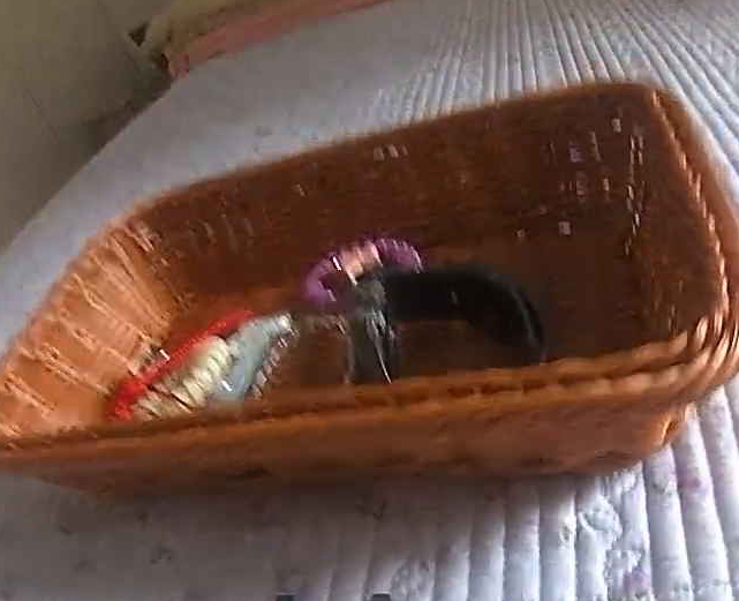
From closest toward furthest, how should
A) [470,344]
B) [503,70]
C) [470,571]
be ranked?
[470,571] < [470,344] < [503,70]

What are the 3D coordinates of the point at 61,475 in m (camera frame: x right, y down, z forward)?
(-0.117, 0.063, 0.247)

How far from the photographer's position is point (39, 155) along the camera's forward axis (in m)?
1.614

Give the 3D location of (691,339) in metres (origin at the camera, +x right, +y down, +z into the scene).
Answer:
(0.073, 0.006, 0.151)

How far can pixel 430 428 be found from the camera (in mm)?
167

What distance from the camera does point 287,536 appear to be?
9.03 inches

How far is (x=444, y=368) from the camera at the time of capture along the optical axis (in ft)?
0.816

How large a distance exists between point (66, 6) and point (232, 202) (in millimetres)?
1794

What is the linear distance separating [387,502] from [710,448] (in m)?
0.107

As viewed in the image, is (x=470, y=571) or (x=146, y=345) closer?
(x=470, y=571)

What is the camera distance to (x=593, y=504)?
200mm

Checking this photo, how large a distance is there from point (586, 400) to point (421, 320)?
0.120 m

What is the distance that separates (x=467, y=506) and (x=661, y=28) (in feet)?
1.620

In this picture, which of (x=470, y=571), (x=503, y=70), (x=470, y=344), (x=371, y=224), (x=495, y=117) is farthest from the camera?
(x=503, y=70)

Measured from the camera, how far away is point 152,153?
73.7 centimetres

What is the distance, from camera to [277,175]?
34.1 centimetres

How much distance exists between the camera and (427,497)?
0.225 meters

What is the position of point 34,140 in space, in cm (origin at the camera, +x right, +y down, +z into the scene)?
(-81.0, -43.0, 159.8)

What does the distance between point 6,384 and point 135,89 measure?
67.45 inches

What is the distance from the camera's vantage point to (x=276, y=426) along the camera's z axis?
182 millimetres

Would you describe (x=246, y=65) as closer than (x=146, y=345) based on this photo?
No

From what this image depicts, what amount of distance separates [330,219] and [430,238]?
1.93 inches

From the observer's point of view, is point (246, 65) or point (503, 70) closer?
point (503, 70)
